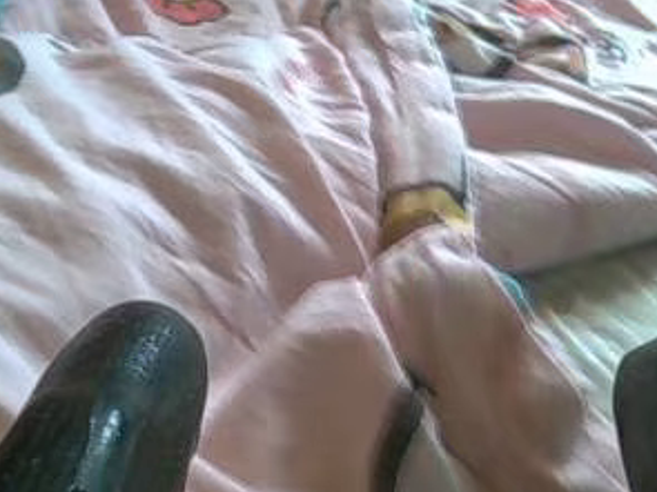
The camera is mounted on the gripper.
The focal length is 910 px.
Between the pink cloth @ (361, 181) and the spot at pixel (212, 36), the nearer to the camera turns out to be the pink cloth @ (361, 181).
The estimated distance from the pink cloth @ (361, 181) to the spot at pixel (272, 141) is 4 centimetres.
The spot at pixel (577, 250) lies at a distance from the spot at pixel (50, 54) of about 25 centimetres.
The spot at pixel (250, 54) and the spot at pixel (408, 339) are 17 centimetres apart.
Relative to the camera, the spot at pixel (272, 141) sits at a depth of 34 centimetres.
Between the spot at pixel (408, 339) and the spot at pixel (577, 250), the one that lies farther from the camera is the spot at pixel (577, 250).
